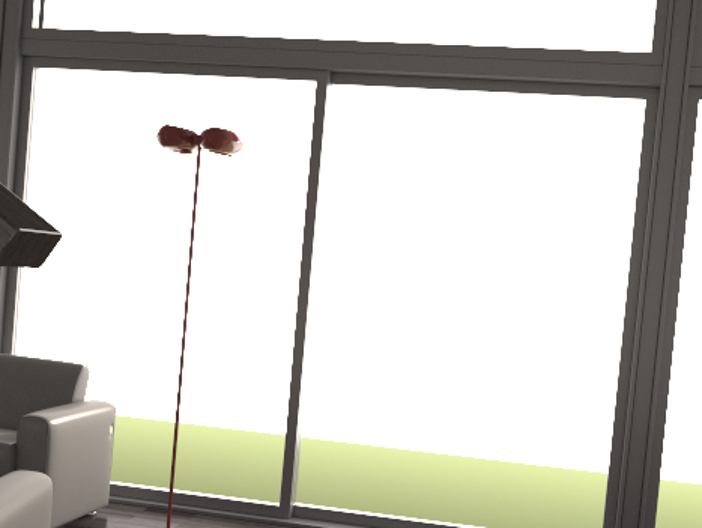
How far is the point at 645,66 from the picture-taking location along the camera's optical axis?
6.21m

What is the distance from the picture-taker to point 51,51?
6727 millimetres

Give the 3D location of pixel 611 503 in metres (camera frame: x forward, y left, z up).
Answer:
(6.31, -1.21, -1.12)

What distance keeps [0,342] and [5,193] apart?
6.19m

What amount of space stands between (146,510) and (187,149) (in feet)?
6.24

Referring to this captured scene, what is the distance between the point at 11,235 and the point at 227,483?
6870 mm

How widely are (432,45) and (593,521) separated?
2828 mm

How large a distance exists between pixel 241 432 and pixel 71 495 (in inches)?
159

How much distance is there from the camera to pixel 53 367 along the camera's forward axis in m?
6.26

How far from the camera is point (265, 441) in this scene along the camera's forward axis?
372 inches

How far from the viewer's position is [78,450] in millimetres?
5852

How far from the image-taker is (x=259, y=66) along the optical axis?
6.58 meters

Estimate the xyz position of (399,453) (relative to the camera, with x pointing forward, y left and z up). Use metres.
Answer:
(9.48, -0.34, -1.35)

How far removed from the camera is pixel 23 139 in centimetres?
680

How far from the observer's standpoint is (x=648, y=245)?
20.2ft

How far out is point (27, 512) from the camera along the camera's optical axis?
12.6 ft

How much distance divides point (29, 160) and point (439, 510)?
114 inches

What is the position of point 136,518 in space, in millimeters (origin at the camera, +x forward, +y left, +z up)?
(6247, 1024, -1212)
